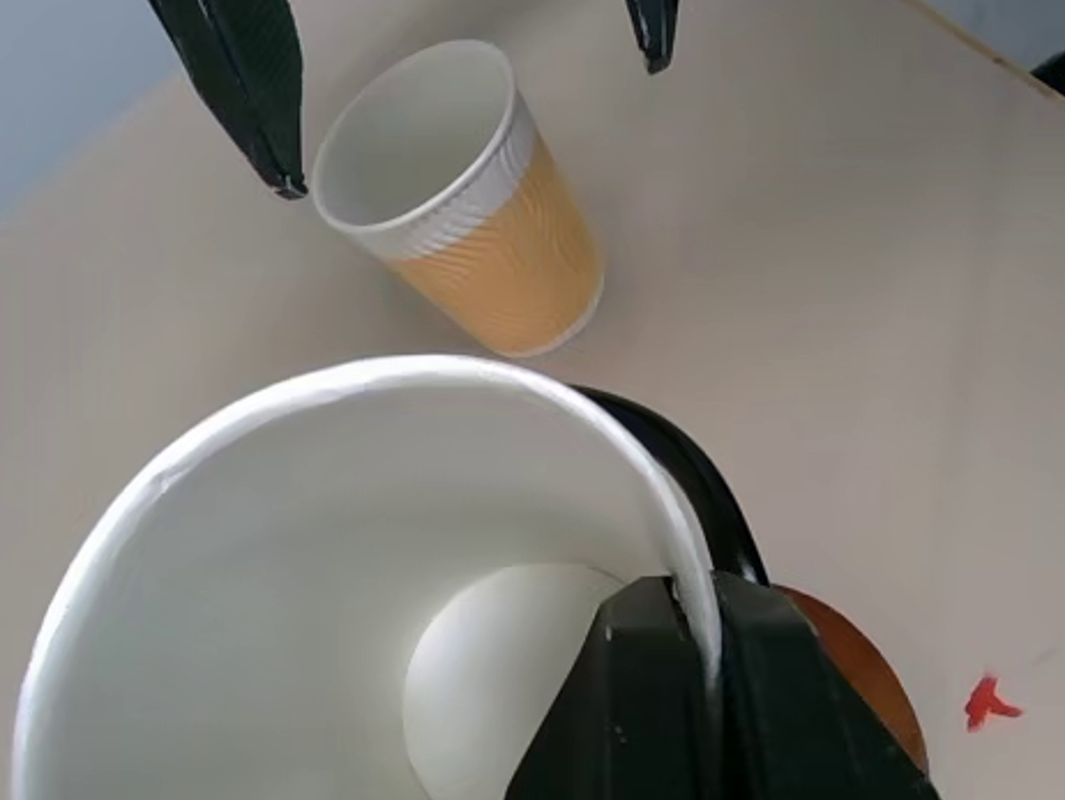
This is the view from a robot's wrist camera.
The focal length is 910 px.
Give your best guess for how wide the paper cup at <413, 144> is. No need to be exact.
=> Approximately 6 cm.
Could you tell me how long the paper cup at <413, 144> is in the real world? No need to be exact.
=> Approximately 10 cm.
